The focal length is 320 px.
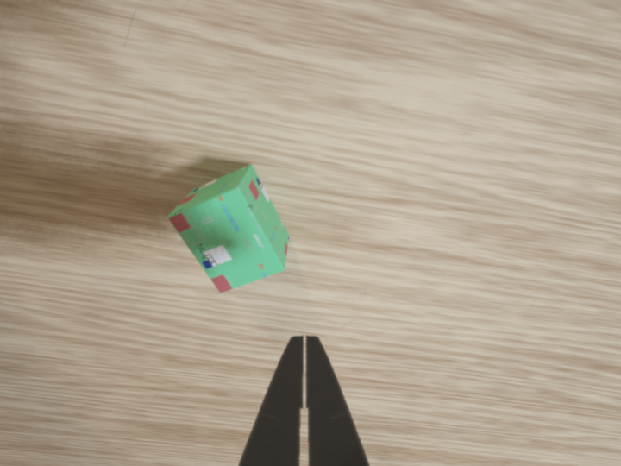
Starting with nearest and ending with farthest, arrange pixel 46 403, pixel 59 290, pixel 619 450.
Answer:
1. pixel 59 290
2. pixel 46 403
3. pixel 619 450

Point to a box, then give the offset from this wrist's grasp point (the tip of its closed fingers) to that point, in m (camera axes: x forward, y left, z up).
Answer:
[233, 229], offset (0.054, 0.044, 0.048)

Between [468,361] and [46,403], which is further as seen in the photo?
[46,403]

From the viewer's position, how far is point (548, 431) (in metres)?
0.372

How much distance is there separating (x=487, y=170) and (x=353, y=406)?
0.275 m

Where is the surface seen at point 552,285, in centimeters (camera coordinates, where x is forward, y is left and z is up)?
(27.5, -20.8, -4.5)

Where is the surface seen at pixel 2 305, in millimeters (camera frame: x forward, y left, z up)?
(285, 274, -64)

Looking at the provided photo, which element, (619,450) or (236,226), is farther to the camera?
(619,450)

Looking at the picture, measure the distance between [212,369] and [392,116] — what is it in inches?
11.27

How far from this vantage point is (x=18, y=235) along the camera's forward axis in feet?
0.829

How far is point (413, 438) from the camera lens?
0.378 meters

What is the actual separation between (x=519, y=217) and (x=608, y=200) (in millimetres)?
64

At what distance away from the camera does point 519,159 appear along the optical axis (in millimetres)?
225

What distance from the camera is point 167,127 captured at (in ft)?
0.705

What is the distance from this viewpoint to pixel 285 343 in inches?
12.08

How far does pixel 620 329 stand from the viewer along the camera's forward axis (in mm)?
299

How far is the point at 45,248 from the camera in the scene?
258 mm

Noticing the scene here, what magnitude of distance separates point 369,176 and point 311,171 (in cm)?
4.2
